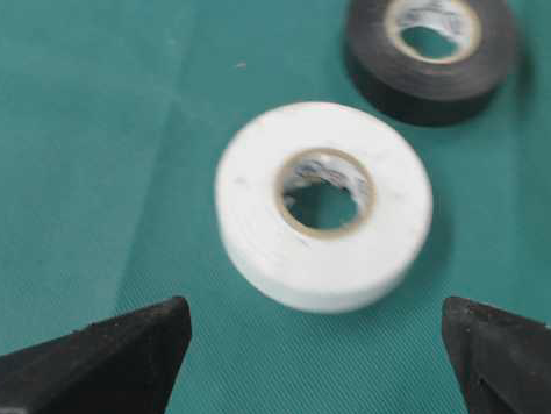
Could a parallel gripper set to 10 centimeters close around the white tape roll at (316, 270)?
Yes
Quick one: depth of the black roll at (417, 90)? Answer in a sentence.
The estimated depth of the black roll at (417, 90) from the camera is 28.7 centimeters.
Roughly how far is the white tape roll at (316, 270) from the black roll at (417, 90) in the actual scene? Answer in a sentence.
The segment joining the white tape roll at (316, 270) and the black roll at (417, 90) has a length of 8.6 centimeters.
